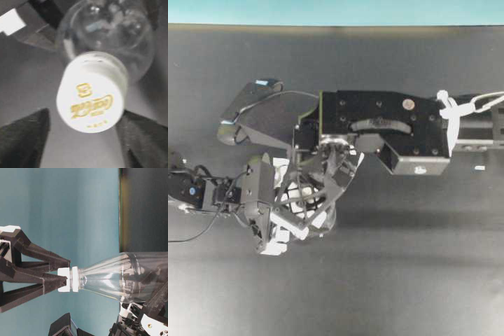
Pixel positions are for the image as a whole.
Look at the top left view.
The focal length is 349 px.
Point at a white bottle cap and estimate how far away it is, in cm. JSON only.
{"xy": [92, 101], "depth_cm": 15.4}
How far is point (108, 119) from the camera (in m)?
0.157
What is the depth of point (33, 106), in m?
0.389
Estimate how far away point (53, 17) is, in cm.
25.7
